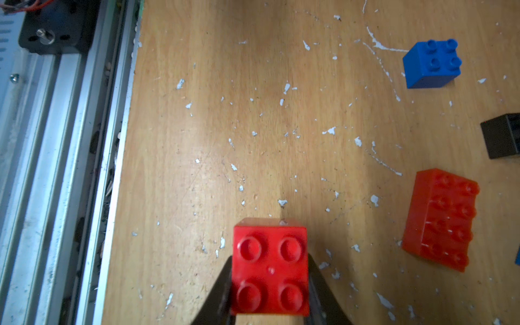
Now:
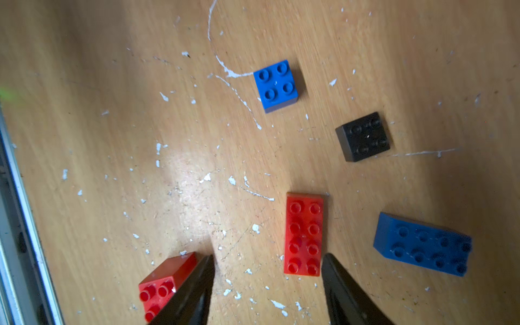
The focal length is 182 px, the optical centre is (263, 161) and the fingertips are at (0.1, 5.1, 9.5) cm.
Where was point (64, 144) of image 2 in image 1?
[190, 57]
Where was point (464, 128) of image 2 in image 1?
out of view
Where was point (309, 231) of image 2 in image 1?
[456, 214]
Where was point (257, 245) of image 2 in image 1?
[373, 219]
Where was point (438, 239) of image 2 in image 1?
out of view
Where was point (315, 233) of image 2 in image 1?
[464, 218]
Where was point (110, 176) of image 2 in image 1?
[227, 99]
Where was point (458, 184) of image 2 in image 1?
out of view
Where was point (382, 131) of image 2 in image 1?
out of view
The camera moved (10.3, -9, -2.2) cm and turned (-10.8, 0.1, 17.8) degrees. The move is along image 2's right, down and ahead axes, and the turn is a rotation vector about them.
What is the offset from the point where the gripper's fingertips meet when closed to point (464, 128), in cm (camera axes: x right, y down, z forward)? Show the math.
In image 1: out of view, so can't triangulate
Depth ~ 16.2 cm
Right of the camera ~ 18.0 cm
Down from the camera ~ -2.7 cm
Offset = (right, down, depth) - fingertips = (18.0, -2.7, 16.2) - (0.1, 5.1, 9.5) = (17.9, -7.8, 6.7) cm
Between the fingers? no
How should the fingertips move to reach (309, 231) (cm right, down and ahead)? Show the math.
In image 1: (456, 214)
Lens distortion: small
Corrected for the turn = (456, 214) rotated by (10.8, -0.1, -17.8) degrees = (456, 119)
Parallax in x = 456 - 309 = 147 px
Pixels from centre = 456 - 263 = 193 px
Depth = (focal length * move right - pixels from centre * move ahead) / parallax = (182 * 10.3 - 193 * (-2.2)) / 147 = (1874.6 - (-424.6)) / 147 = 2299.2 / 147 = 15.6 cm
Right of the camera ~ 3.9 cm
Down from the camera ~ 5.6 cm
Offset = (right, down, depth) - fingertips = (3.9, 5.6, 15.6) - (0.1, 5.1, 9.5) = (3.8, 0.5, 6.1) cm
Between the fingers? no
